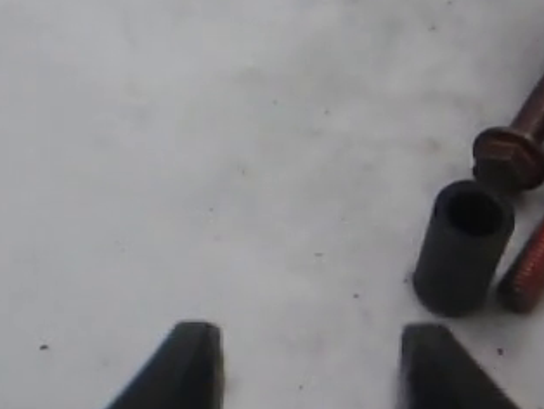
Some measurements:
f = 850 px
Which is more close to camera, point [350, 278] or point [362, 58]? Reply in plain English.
For point [350, 278] versus point [362, 58], closer to the camera is point [350, 278].
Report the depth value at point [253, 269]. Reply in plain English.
Seen from the camera, point [253, 269] lies at a depth of 217 mm.
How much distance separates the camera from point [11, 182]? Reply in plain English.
Point [11, 182] sits 234 mm from the camera.
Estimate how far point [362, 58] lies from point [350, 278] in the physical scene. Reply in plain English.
The 3D distance between point [350, 278] and point [362, 58] comes to 75 mm.
